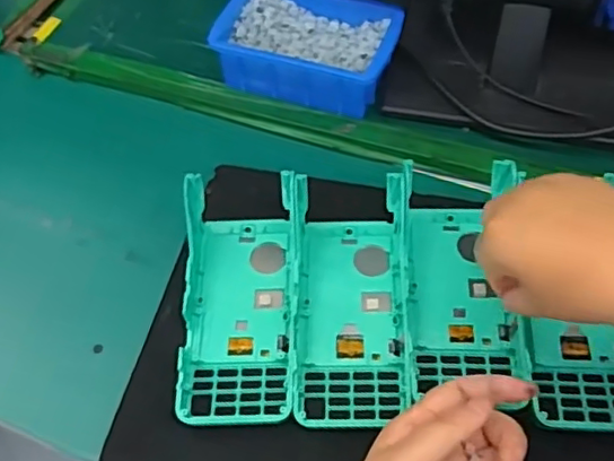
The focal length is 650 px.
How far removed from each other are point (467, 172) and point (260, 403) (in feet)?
0.78

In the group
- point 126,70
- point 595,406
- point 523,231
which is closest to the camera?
point 523,231

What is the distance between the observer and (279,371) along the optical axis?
0.44 m

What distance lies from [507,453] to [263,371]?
0.537ft

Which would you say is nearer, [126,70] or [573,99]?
[573,99]

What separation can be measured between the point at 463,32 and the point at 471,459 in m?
0.33

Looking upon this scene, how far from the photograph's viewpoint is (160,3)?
64.6 cm

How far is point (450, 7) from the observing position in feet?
1.71

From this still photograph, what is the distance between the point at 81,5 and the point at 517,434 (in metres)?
0.56

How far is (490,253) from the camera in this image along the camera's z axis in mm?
353

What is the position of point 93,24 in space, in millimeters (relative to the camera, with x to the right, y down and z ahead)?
(-208, -201, 633)

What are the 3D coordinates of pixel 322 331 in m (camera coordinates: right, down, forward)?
(0.011, 0.069, 0.446)

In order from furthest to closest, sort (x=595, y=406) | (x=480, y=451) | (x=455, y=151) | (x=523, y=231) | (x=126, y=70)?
(x=126, y=70) → (x=455, y=151) → (x=595, y=406) → (x=480, y=451) → (x=523, y=231)

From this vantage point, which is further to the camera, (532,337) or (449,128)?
(449,128)

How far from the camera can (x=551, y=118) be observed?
20.70 inches

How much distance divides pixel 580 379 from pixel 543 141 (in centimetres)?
19.5

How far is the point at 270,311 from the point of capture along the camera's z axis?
459 millimetres

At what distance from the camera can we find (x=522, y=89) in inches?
21.11

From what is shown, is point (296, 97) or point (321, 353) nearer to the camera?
point (321, 353)

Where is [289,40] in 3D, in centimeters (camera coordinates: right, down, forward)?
(-1.5, -16.7, 56.8)

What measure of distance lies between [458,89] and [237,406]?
12.29 inches

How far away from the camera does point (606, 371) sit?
0.42 metres

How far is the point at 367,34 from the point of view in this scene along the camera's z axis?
0.56 meters
